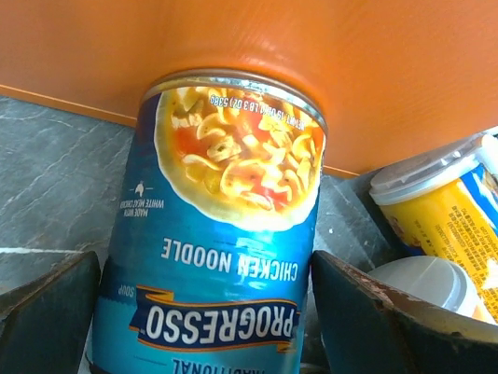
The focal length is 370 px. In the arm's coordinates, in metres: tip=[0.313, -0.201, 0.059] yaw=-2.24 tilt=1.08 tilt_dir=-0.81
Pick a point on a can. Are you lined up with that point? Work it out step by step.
Can: pixel (198, 318)
Spot straight below the gripper: (203, 258)
Offset right in the image ~ -0.011 m
Offset up in the image ~ -0.020 m
Image right, in the arm's axes = (cos(yaw), sin(yaw)) = (cos(-2.24), sin(-2.24)) = (-0.620, -0.784)
Image up, in the arm's axes = (-sin(yaw), cos(yaw)) = (0.784, -0.620)
Move = offset right * image right + offset up * image up = -0.011 * (-0.620, -0.784) + (-0.020) * (0.784, -0.620) = (-0.009, 0.021) m
Target = tip + move = (0.313, -0.201) + (-0.009, 0.021) = (0.304, -0.180) m
Length of the move = sqrt((-0.009)**2 + 0.021**2) = 0.023 m
Lined up (within 0.02 m)? 0.023 >= 0.02, so no
